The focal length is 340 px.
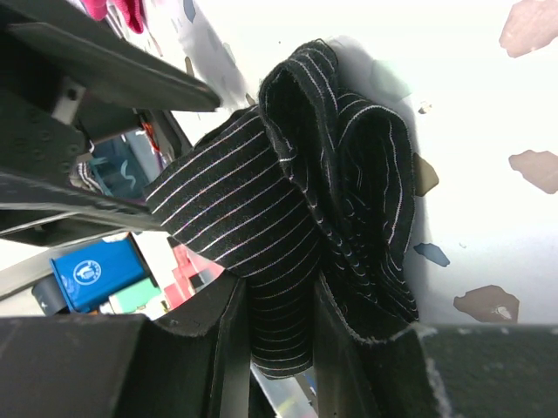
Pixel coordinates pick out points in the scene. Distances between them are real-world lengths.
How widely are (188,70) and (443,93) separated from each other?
0.175 metres

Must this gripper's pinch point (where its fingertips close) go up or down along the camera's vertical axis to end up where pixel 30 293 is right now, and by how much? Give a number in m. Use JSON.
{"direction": "down", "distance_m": 0.487}

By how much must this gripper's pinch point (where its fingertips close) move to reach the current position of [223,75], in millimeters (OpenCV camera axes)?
(-29, -85, 15)

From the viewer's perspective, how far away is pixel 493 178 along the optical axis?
7.0 cm

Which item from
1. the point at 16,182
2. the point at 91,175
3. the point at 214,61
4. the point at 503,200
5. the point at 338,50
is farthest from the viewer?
the point at 91,175

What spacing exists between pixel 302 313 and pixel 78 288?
2433 mm

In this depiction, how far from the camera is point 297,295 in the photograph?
4.35 inches

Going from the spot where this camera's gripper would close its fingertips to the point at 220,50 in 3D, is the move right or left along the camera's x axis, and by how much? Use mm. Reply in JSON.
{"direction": "left", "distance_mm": 29}

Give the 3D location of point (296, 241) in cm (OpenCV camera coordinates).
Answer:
(0.3, 0.8, 10.5)

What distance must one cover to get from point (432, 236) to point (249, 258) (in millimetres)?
52

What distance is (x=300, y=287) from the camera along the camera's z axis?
110 millimetres

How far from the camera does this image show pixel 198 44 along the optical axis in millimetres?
175

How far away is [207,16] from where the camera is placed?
0.151 meters

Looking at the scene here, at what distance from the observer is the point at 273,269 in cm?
10.5

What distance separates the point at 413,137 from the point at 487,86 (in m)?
0.022

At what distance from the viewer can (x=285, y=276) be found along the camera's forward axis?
0.107 meters

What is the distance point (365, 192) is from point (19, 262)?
2636 mm

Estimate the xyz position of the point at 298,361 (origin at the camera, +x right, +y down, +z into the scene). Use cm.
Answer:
(0.5, 5.3, 12.2)

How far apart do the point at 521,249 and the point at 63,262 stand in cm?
254.5

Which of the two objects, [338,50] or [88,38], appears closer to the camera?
[338,50]

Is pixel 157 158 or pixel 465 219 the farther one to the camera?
pixel 157 158

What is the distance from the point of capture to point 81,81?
157mm

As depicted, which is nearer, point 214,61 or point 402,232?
point 402,232

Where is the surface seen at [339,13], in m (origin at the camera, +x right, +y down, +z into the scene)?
(0.013, -0.050, 0.085)

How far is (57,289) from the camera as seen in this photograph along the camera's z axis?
2.176 meters

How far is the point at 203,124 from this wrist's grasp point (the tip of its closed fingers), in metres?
0.126

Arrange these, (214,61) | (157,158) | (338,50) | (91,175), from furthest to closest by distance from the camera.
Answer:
1. (91,175)
2. (157,158)
3. (214,61)
4. (338,50)
